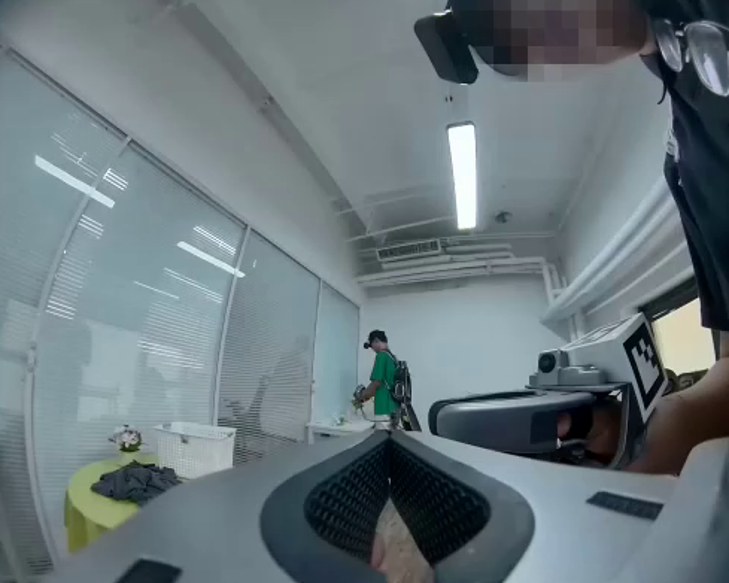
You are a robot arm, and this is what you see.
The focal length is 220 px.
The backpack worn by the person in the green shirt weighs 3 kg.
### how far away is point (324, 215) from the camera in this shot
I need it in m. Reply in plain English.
Close to 2.79 meters.

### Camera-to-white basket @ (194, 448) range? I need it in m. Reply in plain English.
Approximately 0.73 meters.

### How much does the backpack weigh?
The backpack weighs 3 kg.

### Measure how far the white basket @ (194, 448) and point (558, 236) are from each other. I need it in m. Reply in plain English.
approx 4.12 meters

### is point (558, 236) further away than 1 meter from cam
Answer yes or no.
Yes

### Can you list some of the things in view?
Basket, dark cloth, flowers, round table, two people, backpack, ceiling light, pipes

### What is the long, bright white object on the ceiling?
It is a ceiling light.

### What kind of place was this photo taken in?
It was taken in an indoor room with white walls and a glass partition with blinds.

